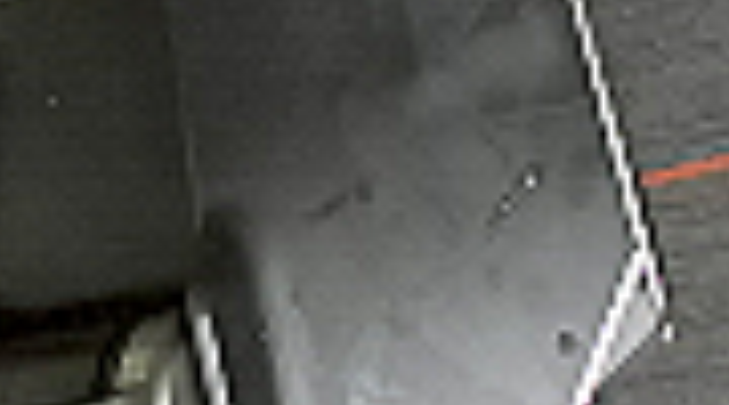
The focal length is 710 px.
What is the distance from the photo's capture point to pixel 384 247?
0.404 meters

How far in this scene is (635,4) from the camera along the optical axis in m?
0.658

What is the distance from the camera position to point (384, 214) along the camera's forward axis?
1.329 ft

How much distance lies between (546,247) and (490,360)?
66mm

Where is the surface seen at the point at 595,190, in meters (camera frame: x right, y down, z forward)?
(0.115, -0.007, 0.392)

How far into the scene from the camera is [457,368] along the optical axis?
39.7cm

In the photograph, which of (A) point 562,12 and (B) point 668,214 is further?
(B) point 668,214

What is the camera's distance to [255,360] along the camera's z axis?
40.8cm

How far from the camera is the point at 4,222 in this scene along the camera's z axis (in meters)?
0.472

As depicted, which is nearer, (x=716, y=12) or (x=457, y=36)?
(x=457, y=36)

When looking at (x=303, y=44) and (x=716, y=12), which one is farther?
(x=716, y=12)

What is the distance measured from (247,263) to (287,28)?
142mm

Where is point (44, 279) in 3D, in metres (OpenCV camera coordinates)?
(-0.220, 0.054, 0.460)

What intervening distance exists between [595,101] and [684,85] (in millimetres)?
306

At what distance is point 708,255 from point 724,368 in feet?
0.304

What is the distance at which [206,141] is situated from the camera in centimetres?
42.2

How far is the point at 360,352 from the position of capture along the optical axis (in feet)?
1.321

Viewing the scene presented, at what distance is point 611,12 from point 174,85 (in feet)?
1.317

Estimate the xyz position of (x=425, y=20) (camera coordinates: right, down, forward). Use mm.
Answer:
(32, -102, 406)

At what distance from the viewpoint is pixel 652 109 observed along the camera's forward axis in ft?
2.166

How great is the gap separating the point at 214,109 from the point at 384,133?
10.4 centimetres
